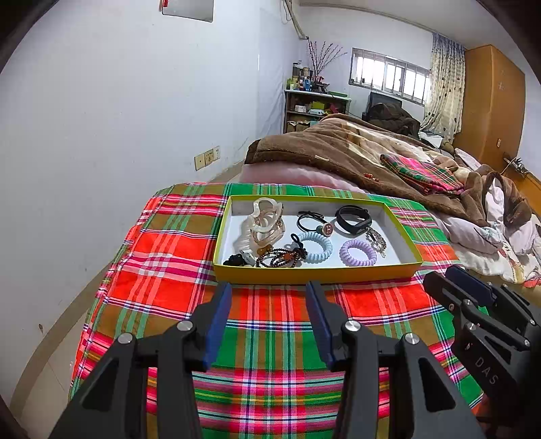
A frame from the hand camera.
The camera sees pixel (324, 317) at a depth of 8.4 centimetres.
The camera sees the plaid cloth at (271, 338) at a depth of 18.9 centimetres.
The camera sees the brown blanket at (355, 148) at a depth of 71.5 centimetres.
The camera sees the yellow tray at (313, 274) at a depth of 22.7 centimetres.
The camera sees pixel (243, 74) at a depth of 121.0 centimetres.
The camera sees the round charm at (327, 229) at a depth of 30.3 centimetres.
